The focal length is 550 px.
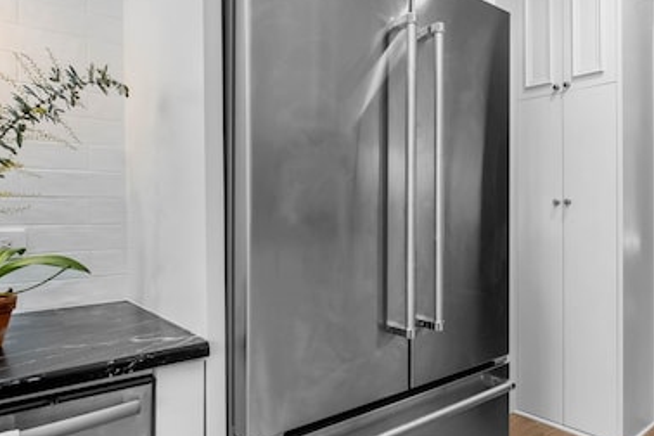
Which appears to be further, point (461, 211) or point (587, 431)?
point (587, 431)

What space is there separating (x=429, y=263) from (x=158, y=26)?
37.1 inches

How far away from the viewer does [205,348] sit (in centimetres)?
122

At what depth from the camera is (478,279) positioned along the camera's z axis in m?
1.58

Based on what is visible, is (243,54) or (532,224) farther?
(532,224)

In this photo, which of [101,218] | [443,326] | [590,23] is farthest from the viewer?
[590,23]

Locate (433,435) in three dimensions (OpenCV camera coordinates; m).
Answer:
(0.30, 0.60, 1.51)

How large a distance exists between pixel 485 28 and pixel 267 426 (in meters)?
1.22

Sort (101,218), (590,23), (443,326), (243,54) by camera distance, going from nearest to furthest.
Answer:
(243,54), (443,326), (101,218), (590,23)

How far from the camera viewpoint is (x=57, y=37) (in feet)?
5.60

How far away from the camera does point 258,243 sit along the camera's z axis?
118cm

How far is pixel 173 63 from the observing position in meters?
1.38

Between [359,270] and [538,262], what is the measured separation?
1.91 m

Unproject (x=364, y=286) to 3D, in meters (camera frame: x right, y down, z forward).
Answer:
(0.10, 0.16, 1.33)

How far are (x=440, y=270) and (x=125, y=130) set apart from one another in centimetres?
108

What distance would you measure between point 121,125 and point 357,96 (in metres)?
0.87

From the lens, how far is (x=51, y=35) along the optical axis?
170 cm

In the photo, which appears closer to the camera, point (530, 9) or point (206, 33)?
point (206, 33)

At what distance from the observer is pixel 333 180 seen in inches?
50.1

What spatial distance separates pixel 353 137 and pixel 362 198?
0.15 metres

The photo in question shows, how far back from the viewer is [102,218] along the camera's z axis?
178 centimetres

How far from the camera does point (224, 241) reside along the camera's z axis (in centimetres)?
125

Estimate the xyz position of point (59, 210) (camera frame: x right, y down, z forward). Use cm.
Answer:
(-75, -3, 172)
